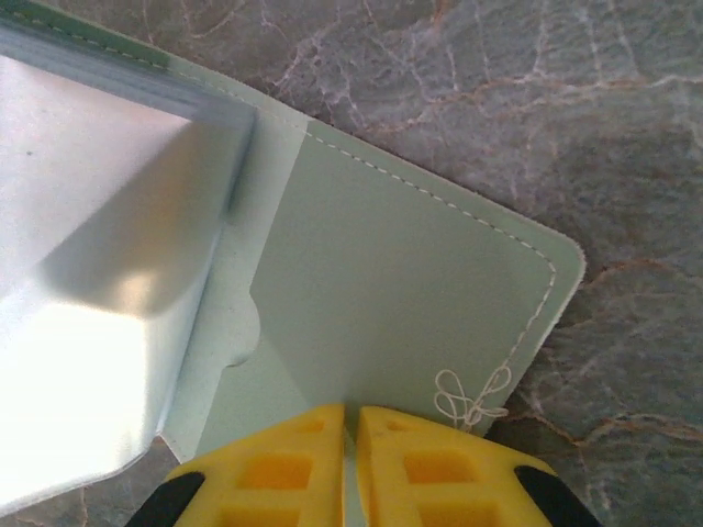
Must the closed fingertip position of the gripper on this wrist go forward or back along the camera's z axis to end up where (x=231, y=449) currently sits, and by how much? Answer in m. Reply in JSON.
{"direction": "back", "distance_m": 0.022}

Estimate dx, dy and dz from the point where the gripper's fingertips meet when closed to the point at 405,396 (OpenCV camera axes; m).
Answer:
(0.010, -0.007, -0.006)

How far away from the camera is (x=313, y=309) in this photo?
0.095 meters

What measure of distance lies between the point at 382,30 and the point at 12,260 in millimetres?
84

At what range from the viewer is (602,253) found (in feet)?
0.230

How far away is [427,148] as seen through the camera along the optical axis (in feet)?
0.269

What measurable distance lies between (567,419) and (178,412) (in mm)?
101

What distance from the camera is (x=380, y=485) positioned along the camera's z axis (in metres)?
0.061

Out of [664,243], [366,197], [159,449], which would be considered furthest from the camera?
[159,449]

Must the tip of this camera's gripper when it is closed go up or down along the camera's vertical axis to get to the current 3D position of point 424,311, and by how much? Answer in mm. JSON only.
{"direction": "up", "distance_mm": 25}

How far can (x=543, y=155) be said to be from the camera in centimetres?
7.3

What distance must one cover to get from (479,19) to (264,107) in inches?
1.91

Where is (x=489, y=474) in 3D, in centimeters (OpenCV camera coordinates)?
(2.0, 3.2, 6.3)

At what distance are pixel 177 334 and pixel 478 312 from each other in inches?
2.91

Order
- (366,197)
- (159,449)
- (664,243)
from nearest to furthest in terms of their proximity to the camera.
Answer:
(664,243) → (366,197) → (159,449)

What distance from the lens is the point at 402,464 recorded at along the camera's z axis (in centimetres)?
6.6

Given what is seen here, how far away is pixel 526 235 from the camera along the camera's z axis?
74mm

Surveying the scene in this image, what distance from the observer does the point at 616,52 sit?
0.216 ft

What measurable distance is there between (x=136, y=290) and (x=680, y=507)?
108mm

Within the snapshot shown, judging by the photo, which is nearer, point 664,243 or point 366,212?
point 664,243

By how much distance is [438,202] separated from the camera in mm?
81

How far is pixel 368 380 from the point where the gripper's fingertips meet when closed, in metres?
0.010

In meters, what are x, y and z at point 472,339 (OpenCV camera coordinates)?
(0.022, 0.015, 0.080)

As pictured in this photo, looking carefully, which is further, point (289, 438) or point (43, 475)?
point (43, 475)

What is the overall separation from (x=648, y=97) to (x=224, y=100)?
0.260 ft

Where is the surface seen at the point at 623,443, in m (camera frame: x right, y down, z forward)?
(0.045, 0.031, 0.072)
